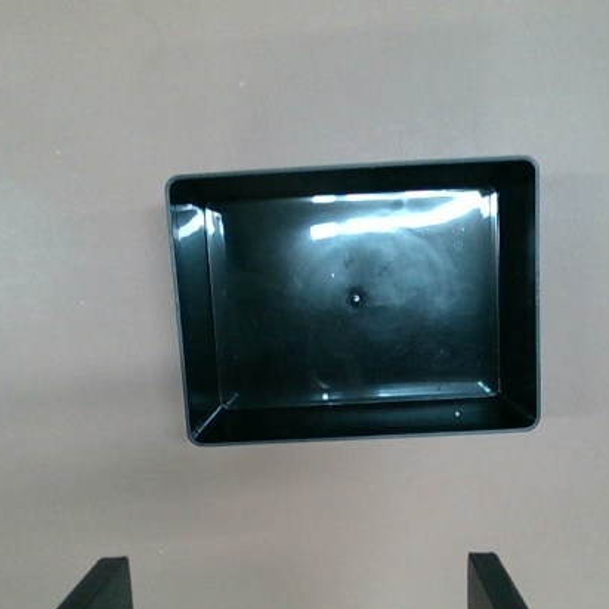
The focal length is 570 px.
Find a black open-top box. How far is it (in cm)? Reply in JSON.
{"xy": [358, 302], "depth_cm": 60.4}
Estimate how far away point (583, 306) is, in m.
0.60
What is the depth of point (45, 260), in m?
0.60
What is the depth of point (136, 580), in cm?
65.4
